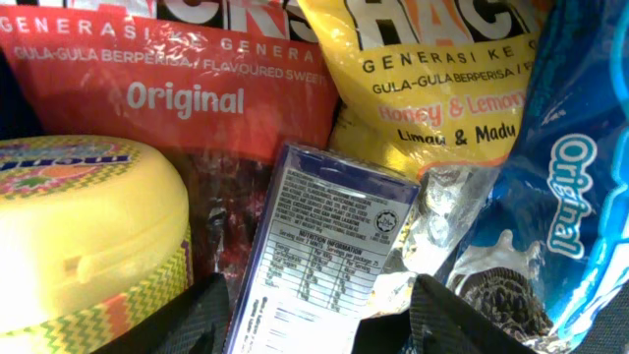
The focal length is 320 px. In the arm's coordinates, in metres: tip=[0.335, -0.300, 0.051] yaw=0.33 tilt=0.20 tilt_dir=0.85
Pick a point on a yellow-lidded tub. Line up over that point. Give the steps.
Yellow-lidded tub: at (94, 196)
Where the gripper would land: (313, 290)
Offset right in the image ~ -0.044 m
Offset up in the image ~ 0.041 m
Image right, in the arm's axes = (cos(yaw), sin(yaw)) = (cos(0.33), sin(0.33)) = (0.946, 0.324)
Image up, in the arm's axes = (-sin(yaw), cos(yaw)) = (-0.324, 0.946)
Move = offset right * image right + offset up * image up = -0.044 * (0.946, 0.324) + 0.041 * (-0.324, 0.946) = (-0.055, 0.025) m
Target = tip + move = (0.335, -0.300) + (-0.055, 0.025) = (0.280, -0.275) m
Distance to move = sqrt((-0.055)**2 + 0.025**2) = 0.060 m
Already lined up (within 0.02 m)? 0.060 >= 0.02, so no
